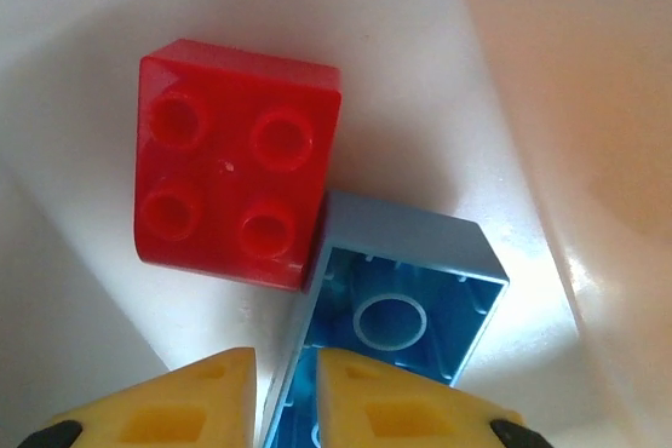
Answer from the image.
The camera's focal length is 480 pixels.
1. Suppose the arm on whichever side of the frame is closer handles the red lego located at (x=230, y=168). Is that the right-side arm?
no
2. To wedge a folded napkin into the gap between the red lego located at (x=230, y=168) and the light blue lego located at (x=406, y=289), which side of the light blue lego located at (x=406, y=289) should it go against, from the camera's view: right or left?
left
